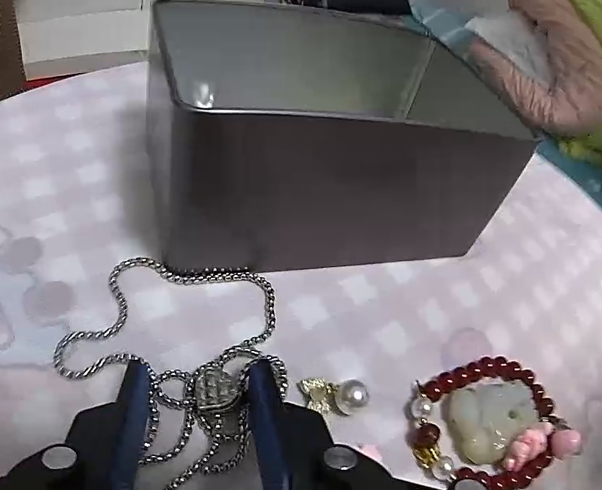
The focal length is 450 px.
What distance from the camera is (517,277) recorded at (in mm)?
208

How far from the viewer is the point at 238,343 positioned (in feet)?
0.466

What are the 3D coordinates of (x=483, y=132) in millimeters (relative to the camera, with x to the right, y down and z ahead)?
(65, -38, 142)

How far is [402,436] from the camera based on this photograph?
5.36 inches

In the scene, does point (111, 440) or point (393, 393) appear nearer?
point (111, 440)

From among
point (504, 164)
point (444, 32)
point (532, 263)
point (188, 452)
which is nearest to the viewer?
point (188, 452)

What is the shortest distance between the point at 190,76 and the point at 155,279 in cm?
9.8

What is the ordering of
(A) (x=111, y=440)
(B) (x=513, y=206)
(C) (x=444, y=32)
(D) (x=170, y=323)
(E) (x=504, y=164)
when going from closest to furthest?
(A) (x=111, y=440) → (D) (x=170, y=323) → (E) (x=504, y=164) → (B) (x=513, y=206) → (C) (x=444, y=32)

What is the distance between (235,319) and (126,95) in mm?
146

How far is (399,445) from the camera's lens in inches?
5.26

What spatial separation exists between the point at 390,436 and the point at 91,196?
145 mm

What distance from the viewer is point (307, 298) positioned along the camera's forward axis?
16.3cm

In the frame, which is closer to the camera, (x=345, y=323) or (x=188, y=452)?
(x=188, y=452)

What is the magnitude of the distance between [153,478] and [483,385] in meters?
0.121

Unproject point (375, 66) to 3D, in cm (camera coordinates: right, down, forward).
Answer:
(4.2, -9.1, 21.7)

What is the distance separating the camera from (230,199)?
0.131 meters

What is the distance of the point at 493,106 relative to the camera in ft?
0.591

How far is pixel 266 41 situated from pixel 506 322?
16.5cm

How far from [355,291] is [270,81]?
0.108 m

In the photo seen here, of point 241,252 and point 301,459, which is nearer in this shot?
point 301,459

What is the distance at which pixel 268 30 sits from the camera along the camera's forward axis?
18.3 cm

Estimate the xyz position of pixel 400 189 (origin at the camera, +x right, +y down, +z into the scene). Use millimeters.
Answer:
(35, -19, 151)

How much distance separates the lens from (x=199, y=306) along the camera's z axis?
147 mm
